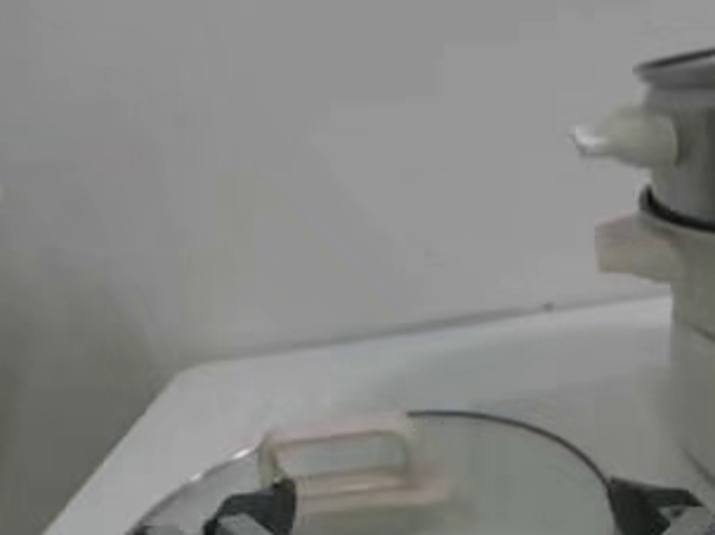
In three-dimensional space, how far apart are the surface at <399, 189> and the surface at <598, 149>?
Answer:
14 inches
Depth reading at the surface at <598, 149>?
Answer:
15 inches
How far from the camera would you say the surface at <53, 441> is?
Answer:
32 inches
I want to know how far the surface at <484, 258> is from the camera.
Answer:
28 inches
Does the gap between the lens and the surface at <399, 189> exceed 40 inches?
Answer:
No
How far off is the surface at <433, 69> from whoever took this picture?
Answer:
27 inches
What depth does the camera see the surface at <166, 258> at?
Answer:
30 inches
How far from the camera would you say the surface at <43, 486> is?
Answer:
33 inches
